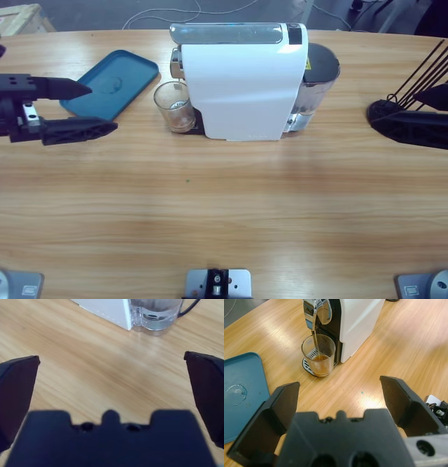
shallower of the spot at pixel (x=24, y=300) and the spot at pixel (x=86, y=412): The spot at pixel (x=86, y=412).
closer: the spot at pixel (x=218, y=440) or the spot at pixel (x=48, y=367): The spot at pixel (x=218, y=440).
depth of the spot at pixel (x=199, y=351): 13 inches.
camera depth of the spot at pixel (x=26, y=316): 16 inches.
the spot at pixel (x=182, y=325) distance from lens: 14 inches.
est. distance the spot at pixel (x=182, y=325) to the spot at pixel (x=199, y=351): 2 inches.
